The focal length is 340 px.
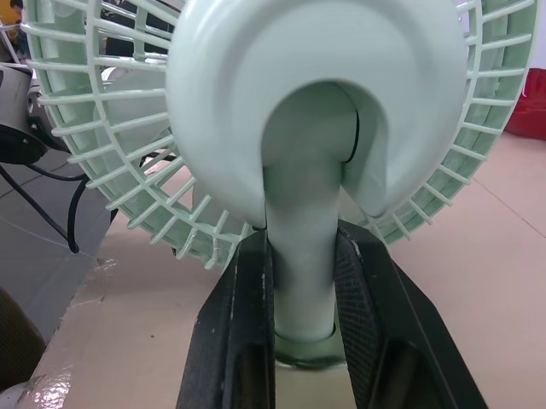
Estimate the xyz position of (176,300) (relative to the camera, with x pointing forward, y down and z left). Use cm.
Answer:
(24.8, 7.0, 7.3)

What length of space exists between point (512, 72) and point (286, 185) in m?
0.075

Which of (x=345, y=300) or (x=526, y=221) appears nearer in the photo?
(x=345, y=300)

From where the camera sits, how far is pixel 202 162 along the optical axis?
6.1cm

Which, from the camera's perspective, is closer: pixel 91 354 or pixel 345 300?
pixel 345 300

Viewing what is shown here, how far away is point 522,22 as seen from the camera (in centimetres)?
8.8

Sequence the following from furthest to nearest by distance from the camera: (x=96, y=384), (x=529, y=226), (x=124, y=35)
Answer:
1. (x=529, y=226)
2. (x=96, y=384)
3. (x=124, y=35)

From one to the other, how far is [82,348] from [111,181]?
0.177 meters

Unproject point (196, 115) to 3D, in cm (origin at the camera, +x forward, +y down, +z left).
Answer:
(5.7, -1.6, 1.3)

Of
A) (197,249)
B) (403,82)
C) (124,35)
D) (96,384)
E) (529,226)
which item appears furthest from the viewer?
(529,226)

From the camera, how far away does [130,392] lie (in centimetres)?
19.2

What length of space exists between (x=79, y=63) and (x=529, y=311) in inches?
10.74

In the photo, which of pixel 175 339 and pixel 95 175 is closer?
pixel 95 175

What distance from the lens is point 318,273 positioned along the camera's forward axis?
3.44 inches

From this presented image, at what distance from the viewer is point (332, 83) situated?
0.063 metres

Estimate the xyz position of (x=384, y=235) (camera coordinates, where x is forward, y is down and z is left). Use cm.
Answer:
(11.5, 1.0, -3.8)

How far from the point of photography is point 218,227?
0.105 m

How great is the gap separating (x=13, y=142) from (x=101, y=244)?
0.110m

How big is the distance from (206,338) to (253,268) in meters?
0.016

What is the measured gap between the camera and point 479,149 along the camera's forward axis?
10.5cm

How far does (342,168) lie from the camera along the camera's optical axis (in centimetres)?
7.7

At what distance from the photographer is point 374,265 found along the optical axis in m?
0.068

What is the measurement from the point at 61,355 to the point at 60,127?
190 millimetres
